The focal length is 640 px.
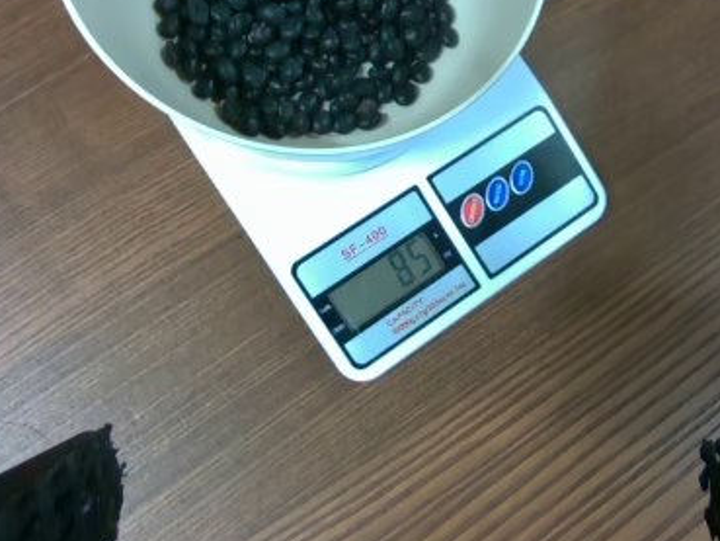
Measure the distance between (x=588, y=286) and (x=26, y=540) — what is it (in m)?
0.28

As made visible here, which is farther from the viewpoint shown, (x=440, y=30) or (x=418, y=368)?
(x=418, y=368)

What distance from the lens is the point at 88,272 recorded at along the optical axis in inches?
11.66

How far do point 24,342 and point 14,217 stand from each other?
55mm

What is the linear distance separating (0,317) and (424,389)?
18.9cm

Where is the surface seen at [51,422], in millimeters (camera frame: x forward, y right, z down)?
(290, -132, 65)

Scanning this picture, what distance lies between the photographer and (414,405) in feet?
0.98

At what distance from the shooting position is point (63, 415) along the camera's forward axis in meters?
0.29

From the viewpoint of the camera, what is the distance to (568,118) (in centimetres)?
31.3

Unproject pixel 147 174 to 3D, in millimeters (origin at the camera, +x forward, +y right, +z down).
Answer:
(301, -96, -44)

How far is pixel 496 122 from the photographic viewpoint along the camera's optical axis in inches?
11.31

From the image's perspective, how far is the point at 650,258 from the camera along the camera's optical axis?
12.18 inches

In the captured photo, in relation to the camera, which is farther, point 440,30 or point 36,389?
point 36,389

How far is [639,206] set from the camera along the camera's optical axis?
1.021 ft

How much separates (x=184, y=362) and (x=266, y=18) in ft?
0.50

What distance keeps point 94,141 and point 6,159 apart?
0.124ft

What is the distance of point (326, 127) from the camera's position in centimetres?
26.0

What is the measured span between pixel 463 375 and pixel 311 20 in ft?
0.57

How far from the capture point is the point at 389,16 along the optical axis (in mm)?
263

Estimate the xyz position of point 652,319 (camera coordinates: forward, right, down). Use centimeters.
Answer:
(30.7, 14.8, 2.5)
